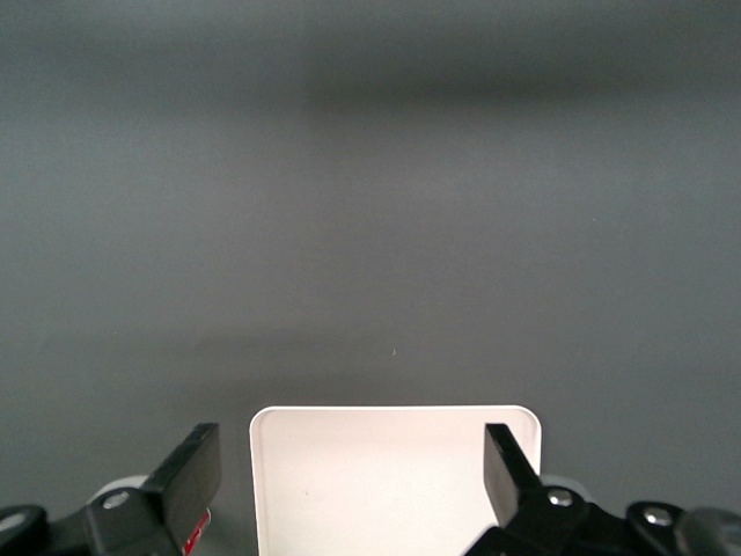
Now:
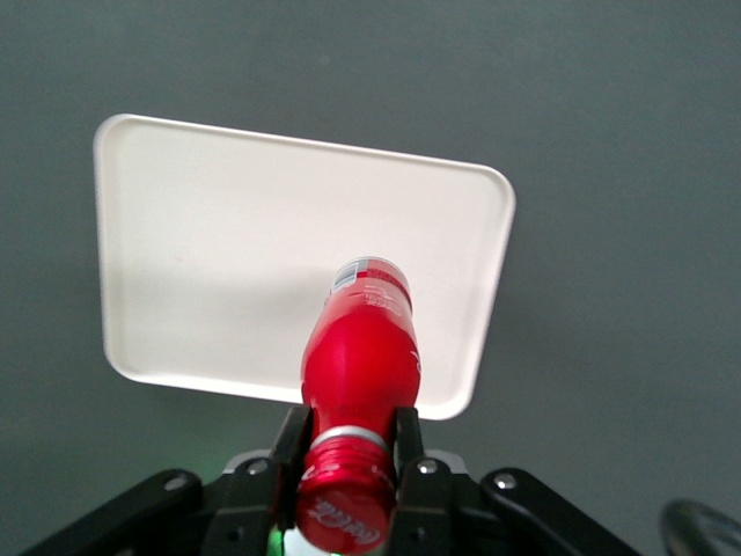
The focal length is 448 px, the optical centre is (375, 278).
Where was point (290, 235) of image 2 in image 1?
[385, 469]
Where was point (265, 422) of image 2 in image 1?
out of view
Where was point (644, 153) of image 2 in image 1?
[628, 378]
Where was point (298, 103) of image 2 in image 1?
[380, 384]
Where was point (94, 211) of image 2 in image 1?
[249, 470]
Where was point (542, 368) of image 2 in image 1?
hidden
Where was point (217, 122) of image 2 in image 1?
[328, 403]
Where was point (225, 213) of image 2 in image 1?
[339, 460]
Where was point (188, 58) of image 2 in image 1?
[305, 367]
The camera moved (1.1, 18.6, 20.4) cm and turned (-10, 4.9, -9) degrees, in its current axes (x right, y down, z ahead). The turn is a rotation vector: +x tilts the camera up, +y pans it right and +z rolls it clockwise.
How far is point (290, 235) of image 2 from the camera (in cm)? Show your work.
In image 1: (385, 469)
Lens distortion: small
Without the rotation = (385, 469) rotated by (10, -4.9, 9) degrees = (325, 379)
Parallax in y = 379 - 235 = 144 px
Pixels from centre = 379 - 278 = 101 px
Depth = (focal length * move down - pixels from centre * move ahead) / parallax = (448 * 18.6 - 101 * 20.4) / 144 = (8332.8 - 2060.4) / 144 = 6272.4 / 144 = 43.6 cm
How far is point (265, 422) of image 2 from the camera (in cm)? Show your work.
In image 1: out of view, so can't triangulate
Depth by eye ~ 48.8 cm
